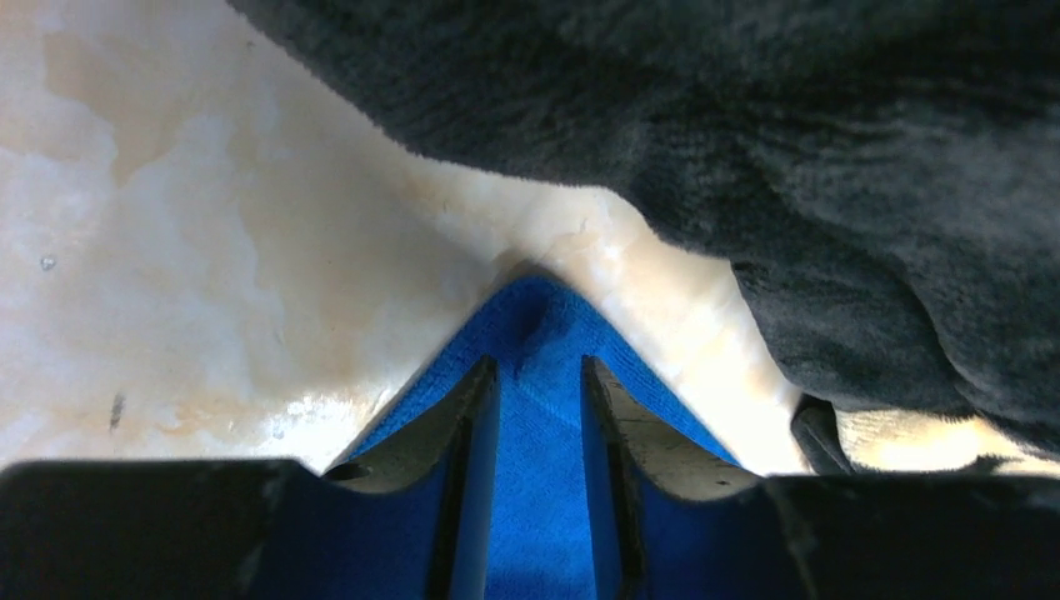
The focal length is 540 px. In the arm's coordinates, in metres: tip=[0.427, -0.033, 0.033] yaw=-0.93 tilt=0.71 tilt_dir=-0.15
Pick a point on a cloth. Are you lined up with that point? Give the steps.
Cloth: pixel (535, 328)
Where the gripper would land, going straight down: (510, 346)
Error right in the picture ≈ 0.009 m
Error up in the picture ≈ 0.004 m
Picture right, in the arm's axes = (cos(yaw), sin(yaw)) = (cos(-0.93), sin(-0.93)) = (0.598, -0.802)
Picture up, in the arm's axes = (-sin(yaw), cos(yaw)) = (0.802, 0.598)
Move = error right × picture right + error up × picture up = 0.009 × (0.598, -0.802) + 0.004 × (0.802, 0.598) = (0.009, -0.005) m
Target = tip + move = (0.427, -0.033) + (0.009, -0.005) = (0.436, -0.038) m
Distance to move = √(0.009² + (-0.005)²) = 0.010 m
Lined up (within 0.02 m)? 0.010 < 0.02, so yes
